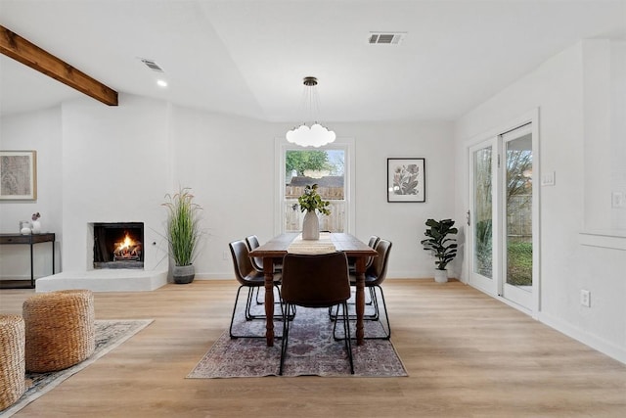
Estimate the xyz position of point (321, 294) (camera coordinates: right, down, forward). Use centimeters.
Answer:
(6, 59, 235)

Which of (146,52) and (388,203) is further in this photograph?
(388,203)

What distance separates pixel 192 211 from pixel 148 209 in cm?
62

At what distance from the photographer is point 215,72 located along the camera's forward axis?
12.7ft

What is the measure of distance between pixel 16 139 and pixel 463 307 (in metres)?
6.76

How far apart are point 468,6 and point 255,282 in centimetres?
262

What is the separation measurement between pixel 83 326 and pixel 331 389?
6.02 ft

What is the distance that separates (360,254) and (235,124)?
365 centimetres

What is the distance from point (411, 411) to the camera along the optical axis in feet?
5.99

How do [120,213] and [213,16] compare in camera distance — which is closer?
[213,16]

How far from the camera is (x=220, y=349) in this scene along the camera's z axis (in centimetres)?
264

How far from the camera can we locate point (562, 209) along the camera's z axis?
2990 millimetres

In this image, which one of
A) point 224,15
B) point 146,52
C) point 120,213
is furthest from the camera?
point 120,213

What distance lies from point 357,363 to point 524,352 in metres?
1.29

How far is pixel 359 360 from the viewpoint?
2428 millimetres

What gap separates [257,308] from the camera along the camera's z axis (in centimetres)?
377

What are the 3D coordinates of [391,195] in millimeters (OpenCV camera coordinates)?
(1265, -220, 5480)

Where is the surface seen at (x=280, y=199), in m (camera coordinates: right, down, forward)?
(-0.52, -0.16, 5.44)

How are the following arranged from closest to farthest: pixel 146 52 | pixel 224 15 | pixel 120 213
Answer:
pixel 224 15 < pixel 146 52 < pixel 120 213

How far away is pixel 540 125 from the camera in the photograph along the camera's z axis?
3.29 m

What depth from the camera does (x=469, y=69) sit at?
3447 millimetres

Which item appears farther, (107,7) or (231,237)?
(231,237)

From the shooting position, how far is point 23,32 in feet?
10.8
